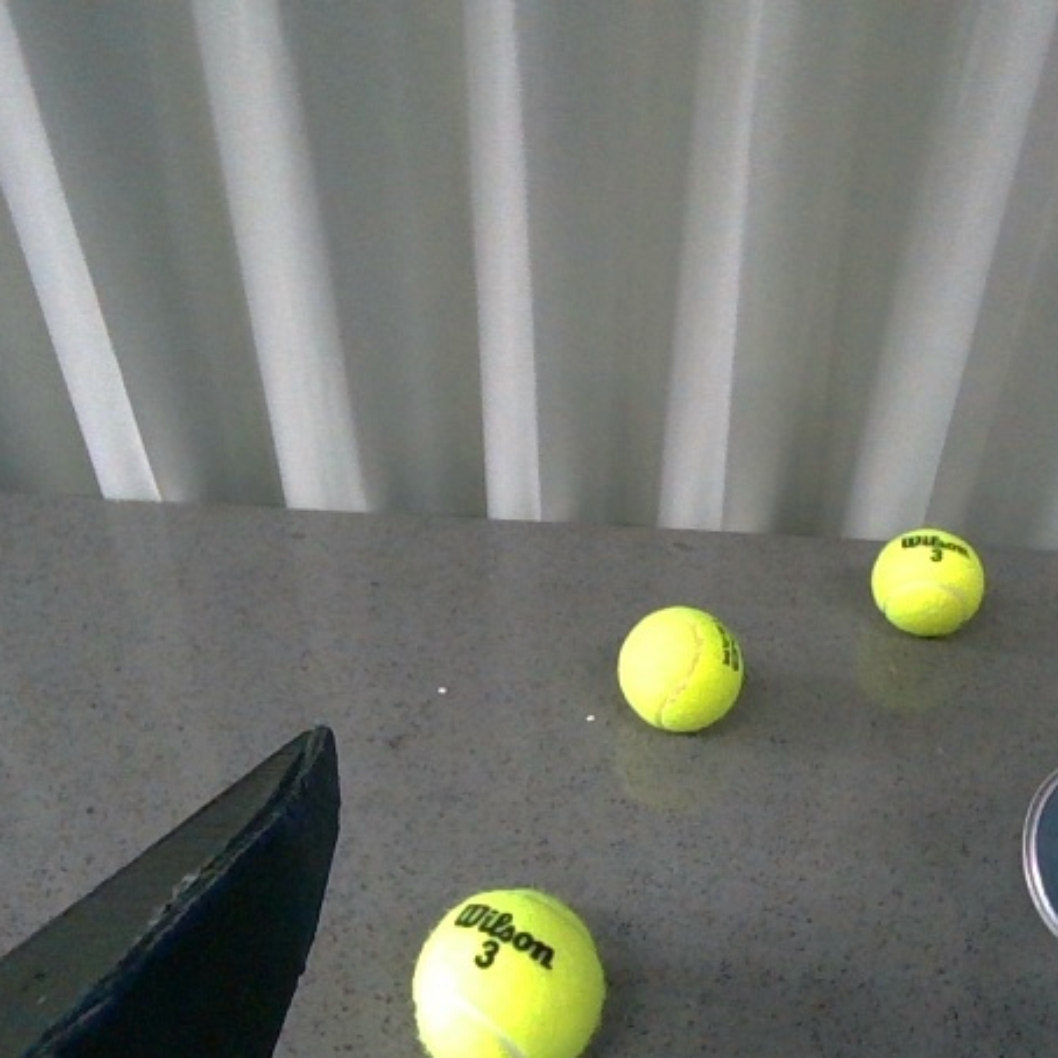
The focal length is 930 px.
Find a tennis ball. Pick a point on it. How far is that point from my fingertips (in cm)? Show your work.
Where the fingertips would meet: pixel (707, 768), depth ≈ 10.2 cm
Tennis ball: pixel (511, 979), depth ≈ 31.2 cm
Ahead = object depth − fingertip depth = 31.2 − 10.2 = 21.0 cm
Right of the fingertips ≈ -4.7 cm
Down from the fingertips ≈ 11.6 cm
Straight-line distance = √(ahead² + right² + down²) = √(21.0² + (-4.7)² + 11.6²) = 24.4 cm
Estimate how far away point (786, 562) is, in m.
0.682
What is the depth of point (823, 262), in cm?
61.2
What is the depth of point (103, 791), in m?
0.451
